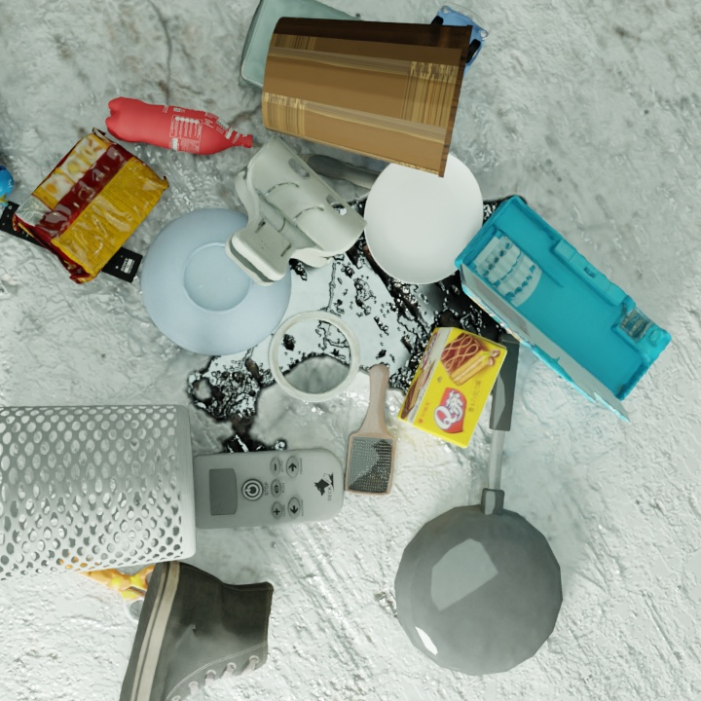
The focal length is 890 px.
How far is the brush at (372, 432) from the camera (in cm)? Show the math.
Edge pixels: (377, 363), (368, 494)
Physical span across the line of sight ≈ 13.4 cm
Span in the image = √((377 − 368)² + (494 − 363)²) = 131 px
Depth = focal length × physical span ÷ span in the image = 890 × 13.4 ÷ 131 = 91.0 cm
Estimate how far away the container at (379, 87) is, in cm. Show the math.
Edge pixels: (261, 95), (460, 95)
Physical span across the line of sight ≈ 17.9 cm
Span in the image = 460 − 261 = 199 px
Depth = focal length × physical span ÷ span in the image = 890 × 17.9 ÷ 199 = 80.1 cm
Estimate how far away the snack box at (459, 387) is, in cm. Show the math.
Edge pixels: (474, 333), (431, 434)
Physical span across the line of sight ≈ 10.9 cm
Span in the image = √((474 − 431)² + (434 − 333)²) = 110 px
Depth = focal length × physical span ÷ span in the image = 890 × 10.9 ÷ 110 = 88.2 cm
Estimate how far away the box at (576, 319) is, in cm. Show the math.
Edge pixels: (477, 231), (640, 378)
Physical span across the line of sight ≈ 22.0 cm
Span in the image = √((640 − 477)² + (378 − 231)²) = 219 px
Depth = focal length × physical span ÷ span in the image = 890 × 22.0 ÷ 219 = 89.4 cm
